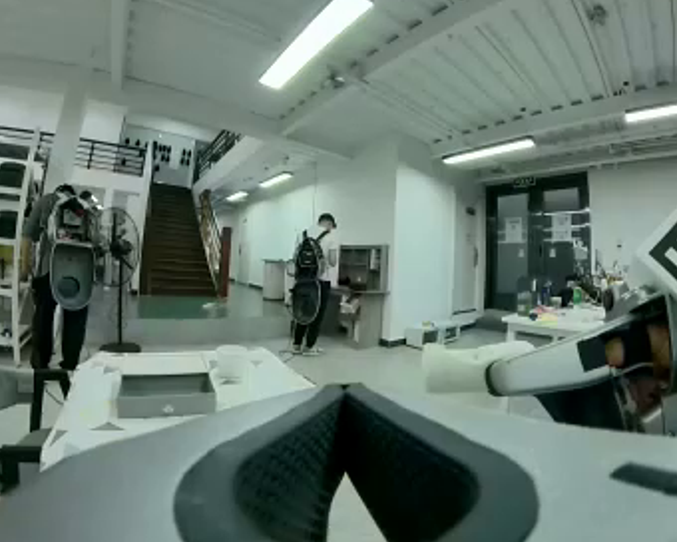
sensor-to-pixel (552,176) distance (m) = 4.44
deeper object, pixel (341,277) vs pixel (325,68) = pixel (341,277)
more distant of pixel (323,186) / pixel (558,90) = pixel (323,186)
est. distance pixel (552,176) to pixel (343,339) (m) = 4.47
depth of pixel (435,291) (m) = 4.43
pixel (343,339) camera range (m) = 4.09
